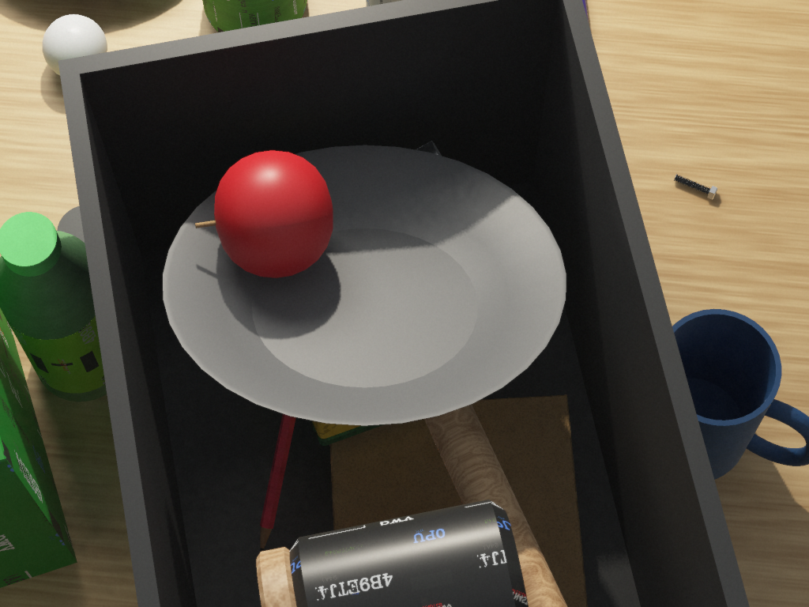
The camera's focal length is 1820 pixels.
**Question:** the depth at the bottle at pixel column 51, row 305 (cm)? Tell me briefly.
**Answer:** Roughly 93.9 cm from the viewpoint.

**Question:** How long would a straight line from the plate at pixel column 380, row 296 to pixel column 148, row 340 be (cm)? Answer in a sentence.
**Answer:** They're about 16.8 cm apart.

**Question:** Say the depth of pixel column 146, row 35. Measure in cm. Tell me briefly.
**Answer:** Somewhere near 115.0 cm.

